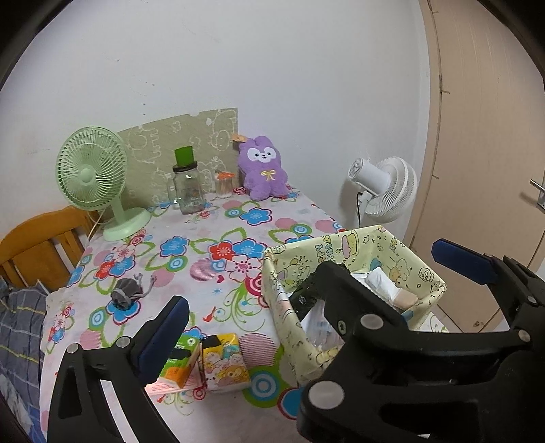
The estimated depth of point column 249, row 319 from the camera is 28.7 centimetres.
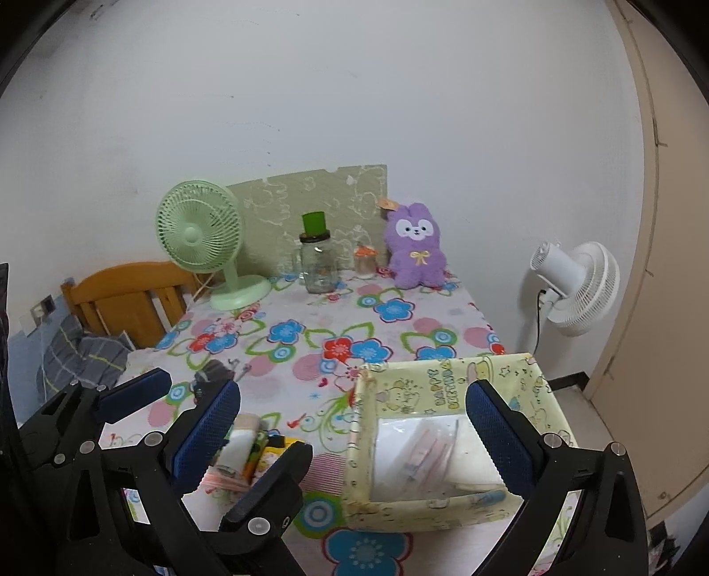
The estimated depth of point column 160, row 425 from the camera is 31.6 centimetres.
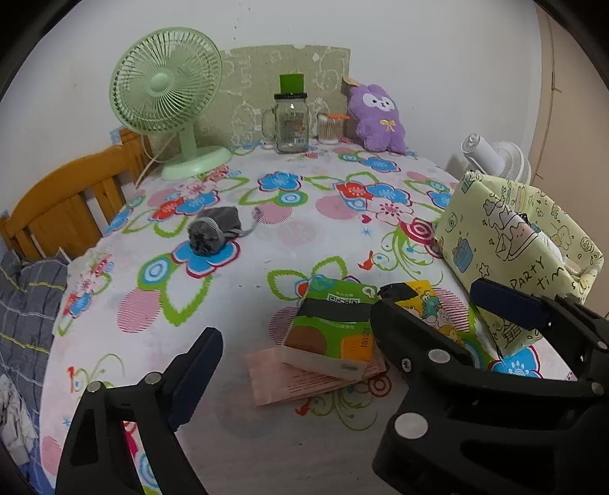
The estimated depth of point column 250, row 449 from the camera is 11.1 centimetres.
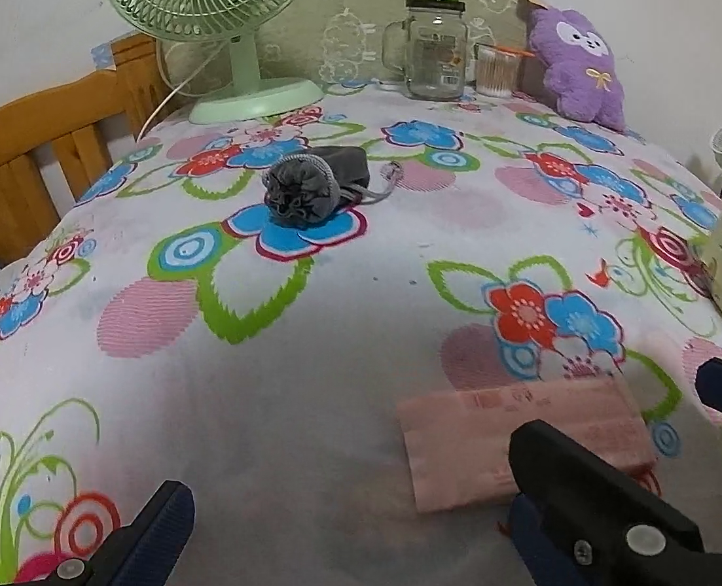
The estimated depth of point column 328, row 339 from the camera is 15.9 centimetres.
